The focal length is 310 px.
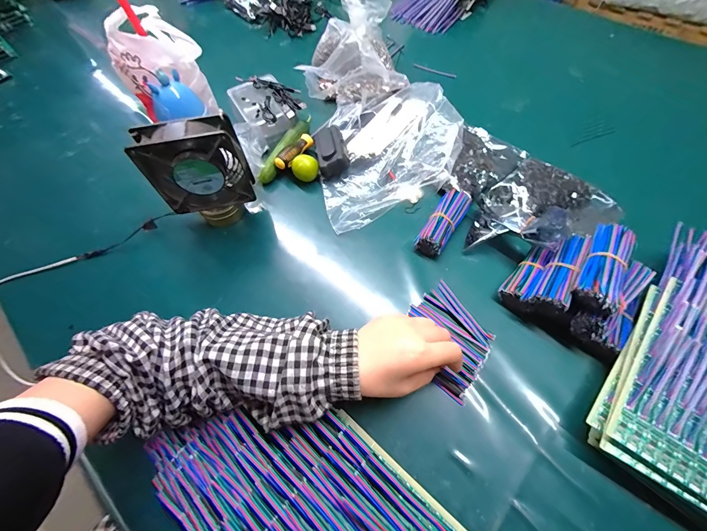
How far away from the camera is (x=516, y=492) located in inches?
11.96

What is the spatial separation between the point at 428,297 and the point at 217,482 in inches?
11.88

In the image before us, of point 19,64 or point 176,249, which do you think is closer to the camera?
point 176,249

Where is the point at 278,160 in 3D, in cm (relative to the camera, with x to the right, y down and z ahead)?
(-12.3, -17.0, 49.8)

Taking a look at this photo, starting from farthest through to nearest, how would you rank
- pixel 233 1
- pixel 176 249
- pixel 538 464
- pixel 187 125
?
pixel 233 1
pixel 176 249
pixel 187 125
pixel 538 464

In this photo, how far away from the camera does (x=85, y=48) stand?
76.1cm

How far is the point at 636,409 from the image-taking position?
0.291m

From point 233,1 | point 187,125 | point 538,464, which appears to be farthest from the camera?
point 233,1

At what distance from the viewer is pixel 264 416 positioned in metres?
0.299

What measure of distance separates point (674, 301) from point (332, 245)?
0.401 metres

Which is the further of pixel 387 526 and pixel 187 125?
pixel 187 125

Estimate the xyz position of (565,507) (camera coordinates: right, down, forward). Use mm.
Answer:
(207, 236, 298)

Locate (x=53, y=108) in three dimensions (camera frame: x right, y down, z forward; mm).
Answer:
(-670, -350, 683)

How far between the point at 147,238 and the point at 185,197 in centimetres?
10.0

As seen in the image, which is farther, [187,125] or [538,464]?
[187,125]

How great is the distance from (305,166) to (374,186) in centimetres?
12.0

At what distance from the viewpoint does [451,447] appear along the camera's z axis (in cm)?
32.2

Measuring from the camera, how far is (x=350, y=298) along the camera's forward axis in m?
0.414

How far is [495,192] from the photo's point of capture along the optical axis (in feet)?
1.498

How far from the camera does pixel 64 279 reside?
451 millimetres

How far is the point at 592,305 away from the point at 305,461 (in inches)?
13.17

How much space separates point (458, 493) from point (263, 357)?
0.773 feet

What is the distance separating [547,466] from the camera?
1.027ft
